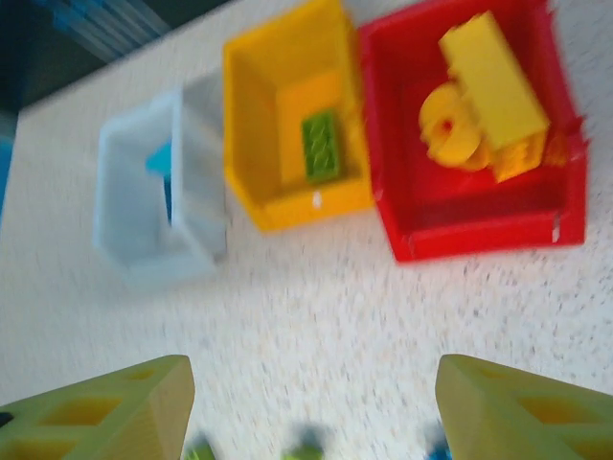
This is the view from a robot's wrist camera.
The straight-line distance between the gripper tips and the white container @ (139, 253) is 14.6 inches.
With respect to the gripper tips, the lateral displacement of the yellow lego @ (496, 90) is 4.7 inches to the right.
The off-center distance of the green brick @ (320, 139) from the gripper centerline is 0.3 inches to the right.
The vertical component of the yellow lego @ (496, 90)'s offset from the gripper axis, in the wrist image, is 1.9 inches up.
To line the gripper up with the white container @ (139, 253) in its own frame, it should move 7.4 inches to the left and 5.1 inches down.
